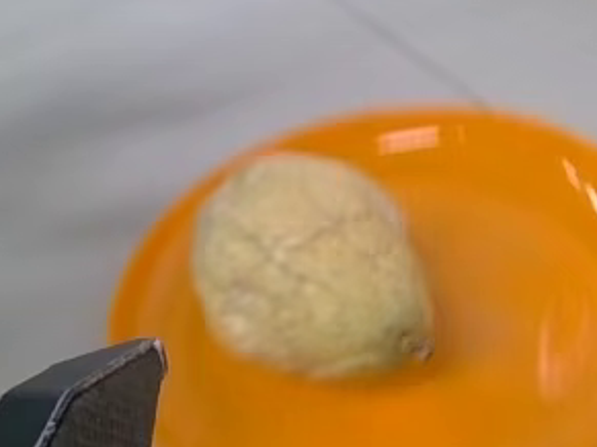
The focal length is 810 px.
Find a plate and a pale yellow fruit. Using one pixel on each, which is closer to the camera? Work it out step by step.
Plate: pixel (552, 253), depth ≈ 29.7 cm
Pale yellow fruit: pixel (306, 273), depth ≈ 25.4 cm
Comparison: 25.4 < 29.7
Answer: pale yellow fruit
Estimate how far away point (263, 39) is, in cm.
46.6
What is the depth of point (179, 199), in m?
0.344
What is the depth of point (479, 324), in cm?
28.1
